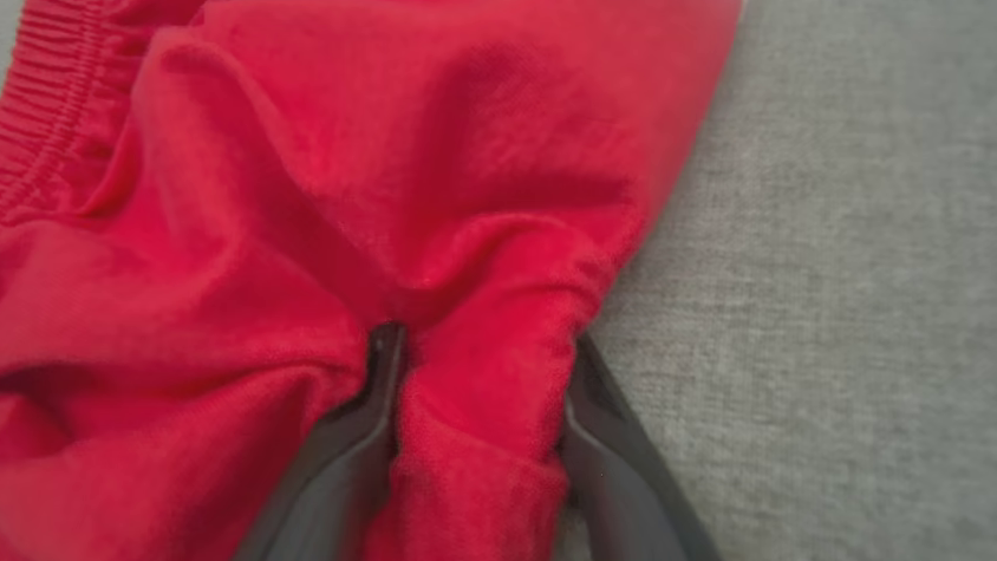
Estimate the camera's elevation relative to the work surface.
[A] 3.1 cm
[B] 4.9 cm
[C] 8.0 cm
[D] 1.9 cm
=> [C]
